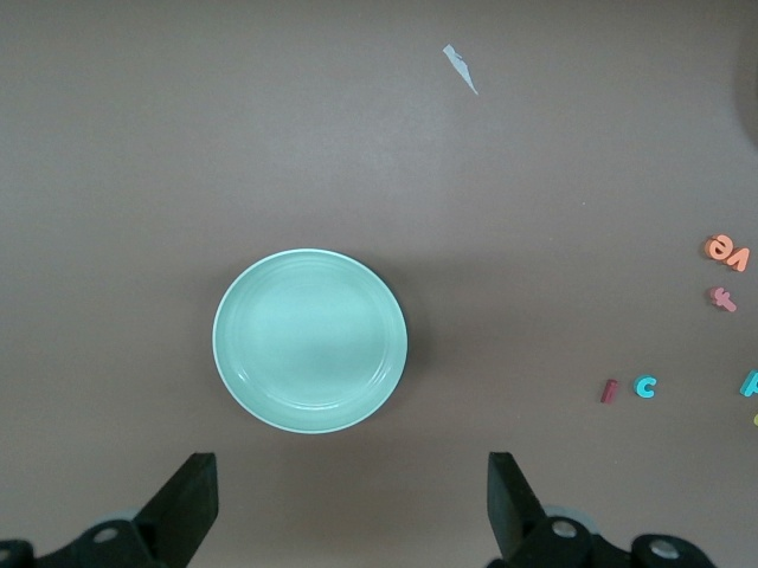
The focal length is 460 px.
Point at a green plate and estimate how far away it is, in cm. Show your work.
Position in the image: (312, 336)
Edges: (213, 340), (406, 340)
Size in the image = 406 - 213 = 193 px
Physical size: about 19.7 cm
Depth = focal length * physical size / size in the image = 460 * 19.7 / 193 = 47.0 cm
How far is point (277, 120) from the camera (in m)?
0.450
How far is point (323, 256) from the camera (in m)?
0.459
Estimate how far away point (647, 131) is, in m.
0.464
